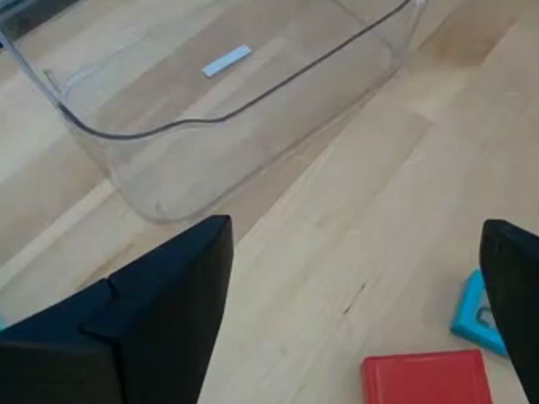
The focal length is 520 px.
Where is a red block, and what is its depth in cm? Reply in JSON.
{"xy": [426, 388], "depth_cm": 25.5}
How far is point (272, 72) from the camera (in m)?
0.387
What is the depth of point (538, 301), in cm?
8.4
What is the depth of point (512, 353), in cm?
9.2
